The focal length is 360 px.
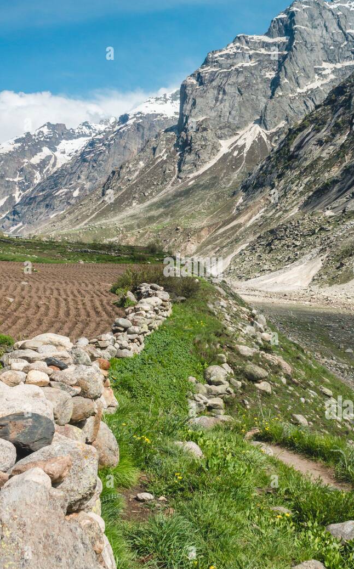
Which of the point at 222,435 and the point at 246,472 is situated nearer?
the point at 246,472

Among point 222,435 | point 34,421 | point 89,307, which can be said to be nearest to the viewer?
point 34,421

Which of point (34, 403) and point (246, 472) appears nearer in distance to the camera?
point (34, 403)

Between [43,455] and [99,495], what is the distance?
4.41 feet

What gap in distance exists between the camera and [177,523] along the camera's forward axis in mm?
4720

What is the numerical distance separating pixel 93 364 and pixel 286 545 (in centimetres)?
474

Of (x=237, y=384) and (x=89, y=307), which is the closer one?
(x=237, y=384)

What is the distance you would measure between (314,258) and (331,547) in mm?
59175

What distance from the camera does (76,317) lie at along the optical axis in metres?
15.4

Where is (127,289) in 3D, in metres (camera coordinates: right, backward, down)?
(-2.47, -18.57, 0.28)

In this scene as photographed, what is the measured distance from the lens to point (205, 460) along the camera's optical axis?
655 centimetres

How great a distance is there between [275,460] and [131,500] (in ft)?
11.0

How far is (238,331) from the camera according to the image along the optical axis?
1602cm

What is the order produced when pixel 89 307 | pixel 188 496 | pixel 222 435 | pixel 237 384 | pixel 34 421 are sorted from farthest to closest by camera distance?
pixel 89 307, pixel 237 384, pixel 222 435, pixel 188 496, pixel 34 421

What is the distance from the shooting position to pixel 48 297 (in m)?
20.0

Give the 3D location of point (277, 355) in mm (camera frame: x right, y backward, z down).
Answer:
(4414, -15641, 3114)

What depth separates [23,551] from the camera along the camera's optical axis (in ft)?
9.16

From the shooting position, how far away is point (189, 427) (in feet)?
27.5

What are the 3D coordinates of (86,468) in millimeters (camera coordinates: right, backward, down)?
(-994, -3985, 2029)

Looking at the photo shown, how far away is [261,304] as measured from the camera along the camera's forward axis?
43.3 metres

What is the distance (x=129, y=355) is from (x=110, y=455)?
516 centimetres

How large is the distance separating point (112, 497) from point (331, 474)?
4.78 m

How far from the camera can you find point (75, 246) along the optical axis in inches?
3139
